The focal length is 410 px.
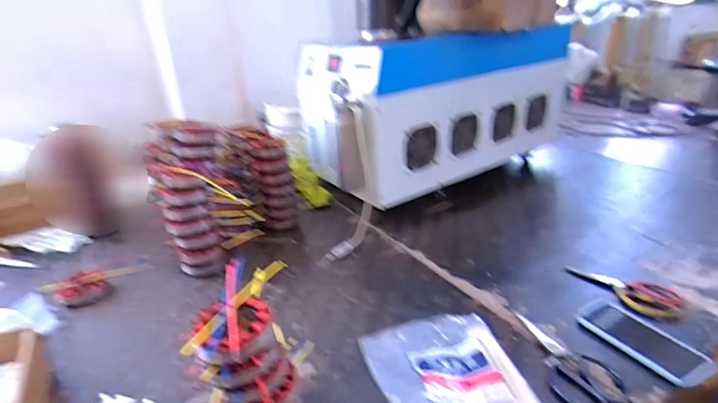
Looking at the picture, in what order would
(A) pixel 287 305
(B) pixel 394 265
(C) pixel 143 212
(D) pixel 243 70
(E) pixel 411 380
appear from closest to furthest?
1. (E) pixel 411 380
2. (A) pixel 287 305
3. (B) pixel 394 265
4. (C) pixel 143 212
5. (D) pixel 243 70

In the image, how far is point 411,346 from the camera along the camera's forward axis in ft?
2.07

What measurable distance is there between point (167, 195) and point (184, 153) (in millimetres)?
105

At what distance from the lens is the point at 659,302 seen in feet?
2.32

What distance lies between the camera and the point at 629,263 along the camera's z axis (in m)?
0.83

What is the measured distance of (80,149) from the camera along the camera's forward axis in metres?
1.01

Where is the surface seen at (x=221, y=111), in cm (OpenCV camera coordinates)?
(-53.6, -34.9, 159.8)

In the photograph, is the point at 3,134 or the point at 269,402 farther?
the point at 3,134

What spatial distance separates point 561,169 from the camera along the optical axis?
61.73 inches

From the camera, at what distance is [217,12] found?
4.775 feet

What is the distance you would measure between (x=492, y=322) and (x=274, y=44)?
4.145 feet

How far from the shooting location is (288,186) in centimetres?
100.2

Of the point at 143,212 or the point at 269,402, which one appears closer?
the point at 269,402

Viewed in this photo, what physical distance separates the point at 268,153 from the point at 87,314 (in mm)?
482

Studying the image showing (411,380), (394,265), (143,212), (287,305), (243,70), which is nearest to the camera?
(411,380)

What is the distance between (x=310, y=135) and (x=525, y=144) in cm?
69.1

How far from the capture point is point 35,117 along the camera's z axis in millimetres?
1746

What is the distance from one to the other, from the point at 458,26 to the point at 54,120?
1.75 metres

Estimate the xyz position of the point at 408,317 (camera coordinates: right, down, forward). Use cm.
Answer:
(8.7, 20.3, 71.8)

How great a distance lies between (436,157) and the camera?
1059mm

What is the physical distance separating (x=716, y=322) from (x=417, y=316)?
0.47m

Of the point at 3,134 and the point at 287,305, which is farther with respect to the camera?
the point at 3,134

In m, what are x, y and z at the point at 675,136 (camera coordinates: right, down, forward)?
(1.187, -0.245, 1.544)
